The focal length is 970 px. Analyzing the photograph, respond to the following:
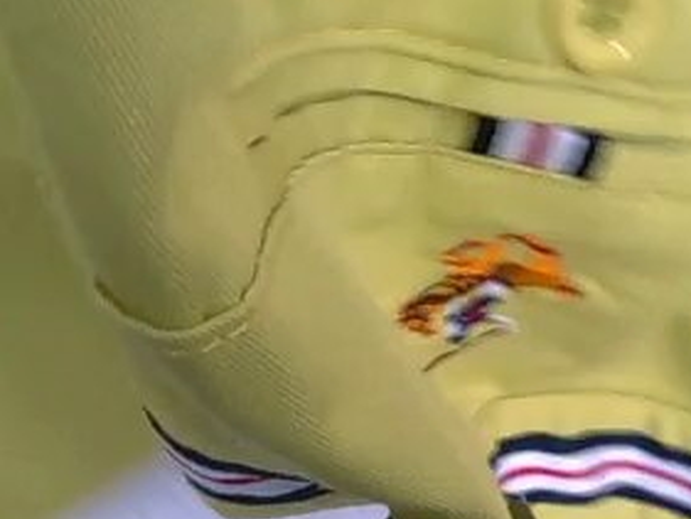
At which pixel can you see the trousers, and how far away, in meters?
[458,515], 0.121 meters

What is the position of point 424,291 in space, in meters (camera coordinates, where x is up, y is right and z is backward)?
(-0.006, 0.016, -0.194)

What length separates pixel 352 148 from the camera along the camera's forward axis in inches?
7.36

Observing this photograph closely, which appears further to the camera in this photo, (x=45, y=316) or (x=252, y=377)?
(x=45, y=316)

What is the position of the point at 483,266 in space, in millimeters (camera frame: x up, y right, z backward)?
(-1, 28, -196)

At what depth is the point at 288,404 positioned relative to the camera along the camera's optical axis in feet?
0.390

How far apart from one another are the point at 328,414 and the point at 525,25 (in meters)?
0.103

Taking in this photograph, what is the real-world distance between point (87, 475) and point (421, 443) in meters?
0.119

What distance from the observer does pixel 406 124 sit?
190 millimetres

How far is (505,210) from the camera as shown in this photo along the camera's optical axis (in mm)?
194

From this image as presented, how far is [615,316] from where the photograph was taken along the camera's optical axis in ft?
0.660

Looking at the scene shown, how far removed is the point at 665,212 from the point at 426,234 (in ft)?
0.161

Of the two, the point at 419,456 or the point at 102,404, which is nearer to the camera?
the point at 419,456

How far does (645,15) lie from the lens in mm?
190

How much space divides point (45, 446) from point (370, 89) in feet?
0.334

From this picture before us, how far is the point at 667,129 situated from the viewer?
0.191 m

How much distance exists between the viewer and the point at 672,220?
19.4 centimetres
